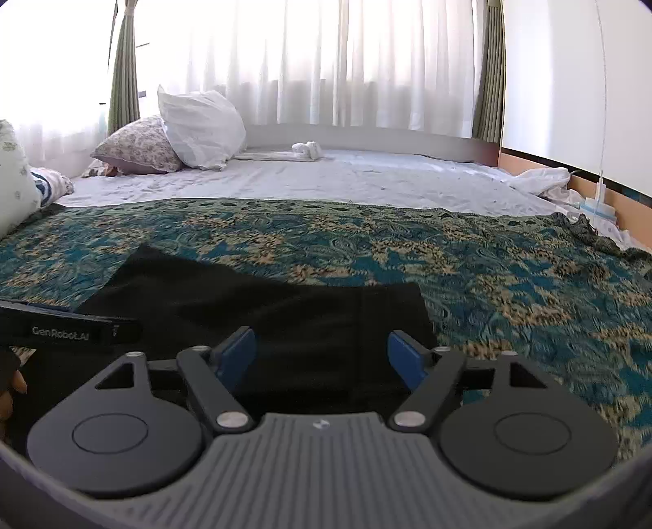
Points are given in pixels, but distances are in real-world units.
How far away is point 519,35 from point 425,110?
2.435 feet

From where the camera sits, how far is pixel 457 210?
62.1cm

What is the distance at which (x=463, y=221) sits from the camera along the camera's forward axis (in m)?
0.556

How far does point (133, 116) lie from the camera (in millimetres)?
1416

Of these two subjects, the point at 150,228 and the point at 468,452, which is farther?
the point at 150,228

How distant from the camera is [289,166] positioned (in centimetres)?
109.2

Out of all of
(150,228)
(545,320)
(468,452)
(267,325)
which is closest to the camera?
(468,452)

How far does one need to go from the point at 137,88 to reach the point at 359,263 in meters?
1.860

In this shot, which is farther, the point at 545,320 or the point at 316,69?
the point at 316,69

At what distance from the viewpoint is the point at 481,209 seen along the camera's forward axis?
2.073 ft

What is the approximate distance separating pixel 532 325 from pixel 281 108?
161.9 centimetres

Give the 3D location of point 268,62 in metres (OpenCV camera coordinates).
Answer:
(-0.301, -1.089, 1.420)

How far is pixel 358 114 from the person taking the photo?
1.535 metres

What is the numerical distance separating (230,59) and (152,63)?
21.04 inches

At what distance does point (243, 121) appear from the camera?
1.546 metres

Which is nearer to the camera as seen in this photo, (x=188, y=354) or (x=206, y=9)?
(x=188, y=354)

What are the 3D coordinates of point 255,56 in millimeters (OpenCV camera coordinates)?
(-377, -1134, 1405)

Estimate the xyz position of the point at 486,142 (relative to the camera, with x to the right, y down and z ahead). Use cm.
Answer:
(95.4, -68.2, 150.0)

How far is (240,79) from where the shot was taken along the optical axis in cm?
146.5

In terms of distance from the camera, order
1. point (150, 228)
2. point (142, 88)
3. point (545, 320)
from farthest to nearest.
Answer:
point (142, 88) → point (150, 228) → point (545, 320)

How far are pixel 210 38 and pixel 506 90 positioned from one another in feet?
5.573

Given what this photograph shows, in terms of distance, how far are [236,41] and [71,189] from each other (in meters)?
1.201

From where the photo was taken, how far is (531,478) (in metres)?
0.033
